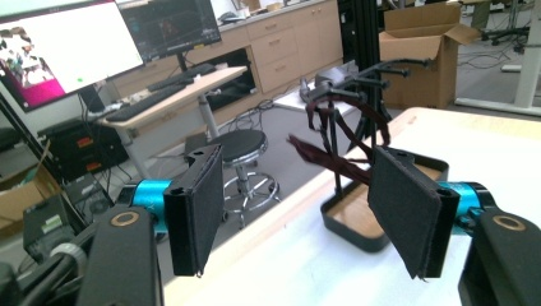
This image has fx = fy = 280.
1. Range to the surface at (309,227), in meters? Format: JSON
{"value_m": 0.42}
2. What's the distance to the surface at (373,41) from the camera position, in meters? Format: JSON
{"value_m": 1.29}
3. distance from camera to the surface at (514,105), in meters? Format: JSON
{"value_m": 1.69}
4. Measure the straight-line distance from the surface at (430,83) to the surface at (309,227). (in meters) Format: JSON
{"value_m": 1.84}
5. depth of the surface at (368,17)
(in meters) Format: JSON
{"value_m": 1.23}
